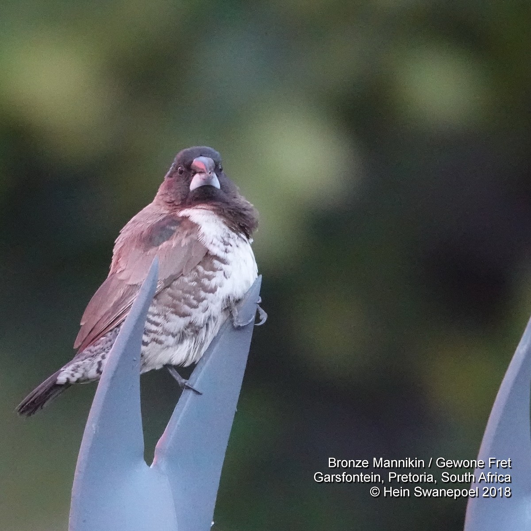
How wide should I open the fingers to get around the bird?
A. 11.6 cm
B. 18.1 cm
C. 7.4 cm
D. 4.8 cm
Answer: D
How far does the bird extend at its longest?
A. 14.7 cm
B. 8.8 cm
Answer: B
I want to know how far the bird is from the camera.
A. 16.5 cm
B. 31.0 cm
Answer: B
